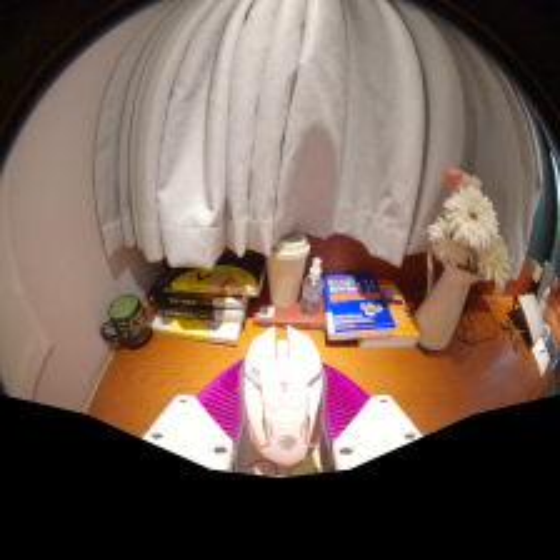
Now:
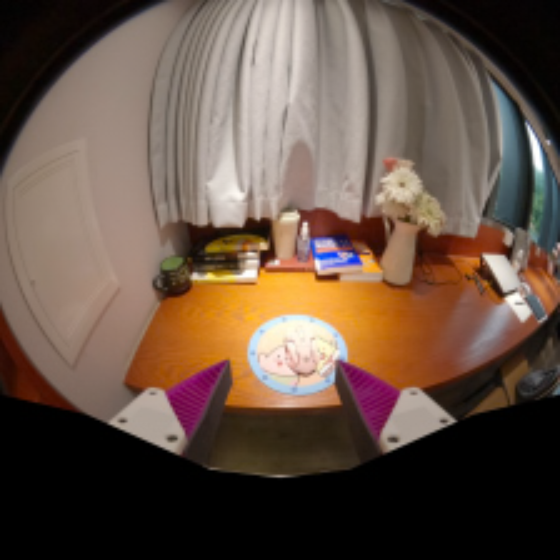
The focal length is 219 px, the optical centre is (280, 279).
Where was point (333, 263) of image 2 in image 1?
[354, 323]
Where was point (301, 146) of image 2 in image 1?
[318, 134]
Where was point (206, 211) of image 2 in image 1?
[157, 238]
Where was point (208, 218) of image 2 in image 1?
[162, 250]
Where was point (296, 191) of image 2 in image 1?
[306, 208]
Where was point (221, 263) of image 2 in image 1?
[190, 310]
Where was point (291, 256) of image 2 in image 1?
[292, 304]
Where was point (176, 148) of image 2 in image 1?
[130, 141]
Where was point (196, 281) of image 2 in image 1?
[158, 330]
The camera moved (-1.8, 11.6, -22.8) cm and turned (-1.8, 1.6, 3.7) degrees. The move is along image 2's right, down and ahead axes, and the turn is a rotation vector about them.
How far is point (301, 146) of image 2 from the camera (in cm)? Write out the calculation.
Same point in image 1: (318, 134)
Lens distortion: too large to triangulate
Estimated depth ~ 50.8 cm
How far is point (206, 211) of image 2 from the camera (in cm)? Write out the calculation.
Same point in image 1: (157, 238)
Lens distortion: too large to triangulate
Estimated depth ~ 53.6 cm
